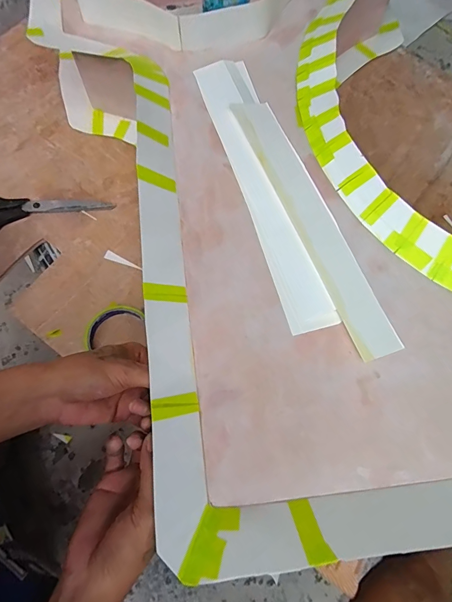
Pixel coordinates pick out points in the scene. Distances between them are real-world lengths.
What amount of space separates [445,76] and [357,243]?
532 mm

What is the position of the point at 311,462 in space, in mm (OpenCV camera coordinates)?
(76, 142, 324)

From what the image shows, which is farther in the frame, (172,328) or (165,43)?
(165,43)

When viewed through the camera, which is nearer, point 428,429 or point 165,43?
point 428,429

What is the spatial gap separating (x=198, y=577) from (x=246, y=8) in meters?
0.611

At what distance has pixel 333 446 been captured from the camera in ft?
1.088

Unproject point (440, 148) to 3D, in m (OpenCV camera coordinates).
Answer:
(0.367, -0.261, 0.632)

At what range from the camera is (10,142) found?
0.600 meters

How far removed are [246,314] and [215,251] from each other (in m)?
0.079

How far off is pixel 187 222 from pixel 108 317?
186mm

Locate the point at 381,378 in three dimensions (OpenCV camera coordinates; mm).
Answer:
(149, 75, 353)

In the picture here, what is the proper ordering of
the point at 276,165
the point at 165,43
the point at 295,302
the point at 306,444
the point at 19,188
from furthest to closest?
the point at 19,188 → the point at 165,43 → the point at 276,165 → the point at 295,302 → the point at 306,444

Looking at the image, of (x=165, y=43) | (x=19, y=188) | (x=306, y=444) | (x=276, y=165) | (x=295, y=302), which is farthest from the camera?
(x=19, y=188)

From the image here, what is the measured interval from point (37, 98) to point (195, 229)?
17.95 inches

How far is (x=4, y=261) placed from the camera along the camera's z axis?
20.80 inches

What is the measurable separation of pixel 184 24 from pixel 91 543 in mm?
581

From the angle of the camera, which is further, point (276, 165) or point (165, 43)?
point (165, 43)

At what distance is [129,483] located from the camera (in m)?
0.346

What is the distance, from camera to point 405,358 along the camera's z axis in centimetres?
36.0

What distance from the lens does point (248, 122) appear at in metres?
0.451

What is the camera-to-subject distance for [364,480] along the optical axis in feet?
1.060

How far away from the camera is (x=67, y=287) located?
20.54 inches

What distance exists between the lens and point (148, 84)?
1.505 ft
